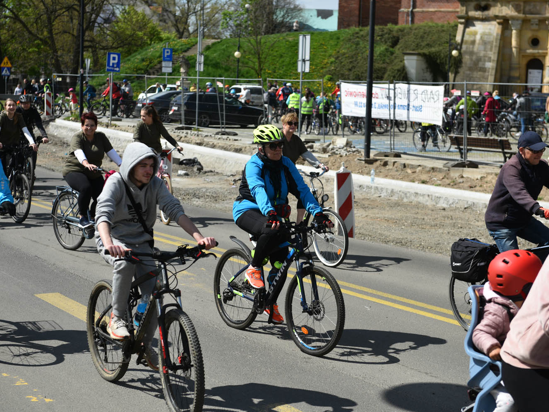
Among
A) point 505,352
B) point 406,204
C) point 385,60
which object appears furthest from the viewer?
point 385,60

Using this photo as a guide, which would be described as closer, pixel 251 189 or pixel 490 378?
pixel 490 378

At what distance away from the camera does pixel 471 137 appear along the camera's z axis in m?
19.4

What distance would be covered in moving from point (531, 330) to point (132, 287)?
8.82 ft

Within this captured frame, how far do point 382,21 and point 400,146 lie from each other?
2173 inches

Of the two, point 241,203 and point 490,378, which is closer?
point 490,378

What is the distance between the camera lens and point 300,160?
65.6ft

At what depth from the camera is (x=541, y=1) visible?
46.4m

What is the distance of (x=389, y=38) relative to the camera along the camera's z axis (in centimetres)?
5561

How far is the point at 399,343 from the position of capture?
6349 mm

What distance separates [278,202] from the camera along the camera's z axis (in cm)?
669

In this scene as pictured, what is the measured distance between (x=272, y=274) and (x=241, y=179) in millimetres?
1211

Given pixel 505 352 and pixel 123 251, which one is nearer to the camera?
pixel 505 352

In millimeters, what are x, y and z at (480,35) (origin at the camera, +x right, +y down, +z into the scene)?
(13584, -11177, 49720)

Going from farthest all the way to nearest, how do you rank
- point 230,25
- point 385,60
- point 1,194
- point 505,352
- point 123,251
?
point 230,25 → point 385,60 → point 1,194 → point 123,251 → point 505,352

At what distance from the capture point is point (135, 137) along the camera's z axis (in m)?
12.1

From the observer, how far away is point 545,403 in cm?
290

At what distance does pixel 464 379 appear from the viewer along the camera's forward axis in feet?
18.0

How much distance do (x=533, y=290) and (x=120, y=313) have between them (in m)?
2.81

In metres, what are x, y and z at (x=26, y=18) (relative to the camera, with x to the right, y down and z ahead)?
(-18.49, -13.96, 56.21)

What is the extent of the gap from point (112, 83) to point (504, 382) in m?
28.6

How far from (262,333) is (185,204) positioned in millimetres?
8731

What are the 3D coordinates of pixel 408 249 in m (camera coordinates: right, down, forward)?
(1.92, 0.63, 10.82)
